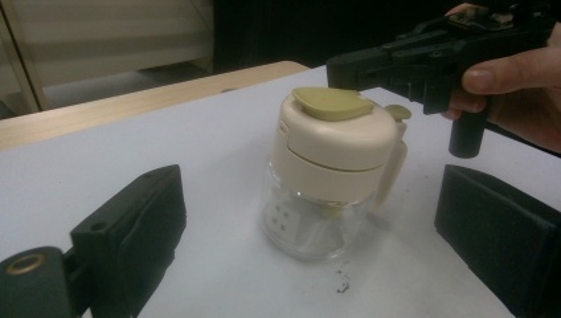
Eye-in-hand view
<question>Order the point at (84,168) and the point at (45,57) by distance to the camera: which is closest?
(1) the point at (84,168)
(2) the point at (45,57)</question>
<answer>(1)</answer>
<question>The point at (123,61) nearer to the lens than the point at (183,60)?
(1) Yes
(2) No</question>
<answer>(1)</answer>
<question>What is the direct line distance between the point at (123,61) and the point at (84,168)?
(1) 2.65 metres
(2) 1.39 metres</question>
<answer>(2)</answer>
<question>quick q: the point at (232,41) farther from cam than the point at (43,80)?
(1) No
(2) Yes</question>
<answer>(2)</answer>
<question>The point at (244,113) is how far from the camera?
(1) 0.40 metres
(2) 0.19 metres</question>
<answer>(1)</answer>
